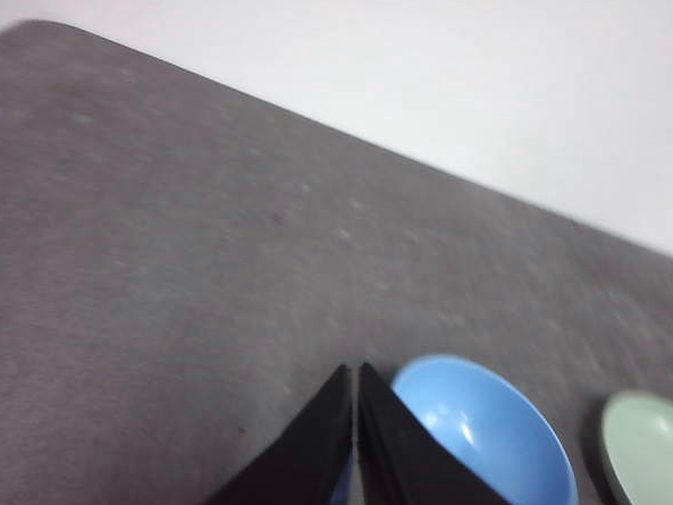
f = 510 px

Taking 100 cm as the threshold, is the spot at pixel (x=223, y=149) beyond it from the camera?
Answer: Nope.
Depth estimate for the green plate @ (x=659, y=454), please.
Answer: About 47.1 cm.
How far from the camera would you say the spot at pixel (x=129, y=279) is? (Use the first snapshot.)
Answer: About 39.2 cm.
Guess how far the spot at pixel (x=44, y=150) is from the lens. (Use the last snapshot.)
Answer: About 46.6 cm.
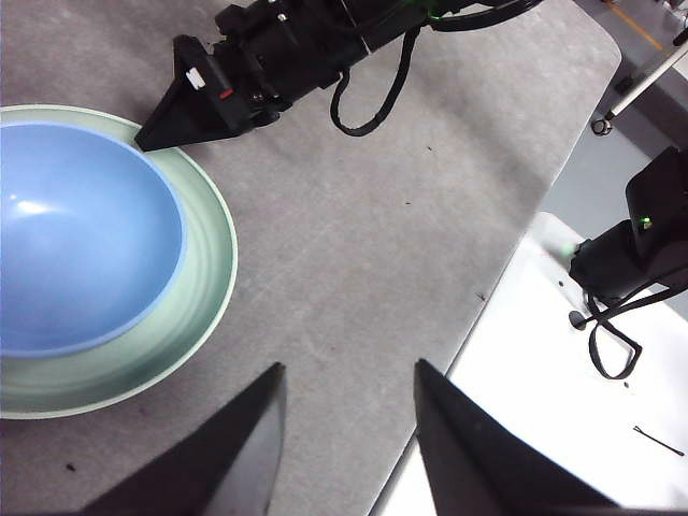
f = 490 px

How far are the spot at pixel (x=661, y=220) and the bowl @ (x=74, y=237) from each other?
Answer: About 42.8 cm.
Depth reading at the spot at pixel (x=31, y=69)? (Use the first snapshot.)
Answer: About 55.6 cm.
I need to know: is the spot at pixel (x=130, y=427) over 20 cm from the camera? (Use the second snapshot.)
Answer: Yep.
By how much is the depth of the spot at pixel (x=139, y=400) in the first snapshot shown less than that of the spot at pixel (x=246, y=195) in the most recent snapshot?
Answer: 5.7 cm.
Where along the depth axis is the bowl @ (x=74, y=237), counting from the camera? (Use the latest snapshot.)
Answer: About 31.1 cm.
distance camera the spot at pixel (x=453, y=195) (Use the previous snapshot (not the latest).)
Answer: About 73.5 cm.
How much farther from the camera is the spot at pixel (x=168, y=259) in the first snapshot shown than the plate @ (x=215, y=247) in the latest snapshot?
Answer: 9.1 cm.
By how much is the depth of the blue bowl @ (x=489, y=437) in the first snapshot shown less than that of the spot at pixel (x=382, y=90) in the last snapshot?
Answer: 12.8 cm.
